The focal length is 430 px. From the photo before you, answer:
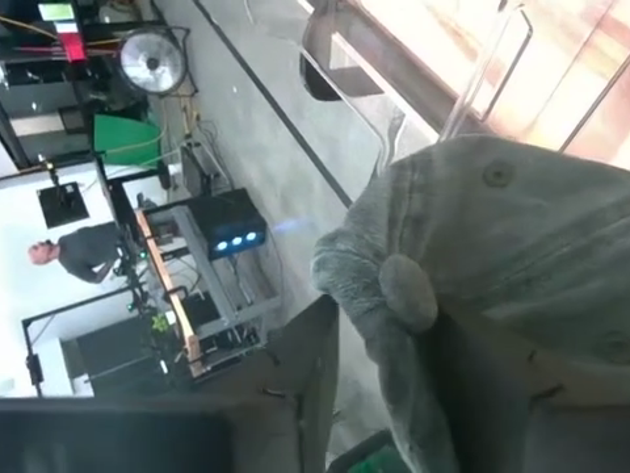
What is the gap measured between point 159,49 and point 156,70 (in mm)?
172

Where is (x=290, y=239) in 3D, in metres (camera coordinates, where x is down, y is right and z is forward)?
(0.024, -0.168, 3.089)

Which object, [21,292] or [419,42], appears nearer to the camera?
[419,42]

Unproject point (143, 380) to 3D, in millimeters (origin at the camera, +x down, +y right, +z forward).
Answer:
(1292, -1528, 3917)

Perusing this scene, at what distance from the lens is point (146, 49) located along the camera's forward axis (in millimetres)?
3654

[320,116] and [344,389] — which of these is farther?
[344,389]

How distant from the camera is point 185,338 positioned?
3.023m

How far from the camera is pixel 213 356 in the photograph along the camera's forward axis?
3.456 meters

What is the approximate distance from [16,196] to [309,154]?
350.9cm

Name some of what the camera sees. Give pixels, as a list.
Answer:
- grey hat (582,275)

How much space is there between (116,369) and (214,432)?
4428 millimetres

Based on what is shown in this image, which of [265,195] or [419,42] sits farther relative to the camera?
[265,195]

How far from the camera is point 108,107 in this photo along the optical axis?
473.5 cm

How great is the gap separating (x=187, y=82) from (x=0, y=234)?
7.300 ft

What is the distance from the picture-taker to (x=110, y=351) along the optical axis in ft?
13.148

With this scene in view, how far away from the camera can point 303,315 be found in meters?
0.091

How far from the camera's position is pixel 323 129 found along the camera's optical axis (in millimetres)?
2228

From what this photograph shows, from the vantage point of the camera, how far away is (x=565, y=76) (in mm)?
248
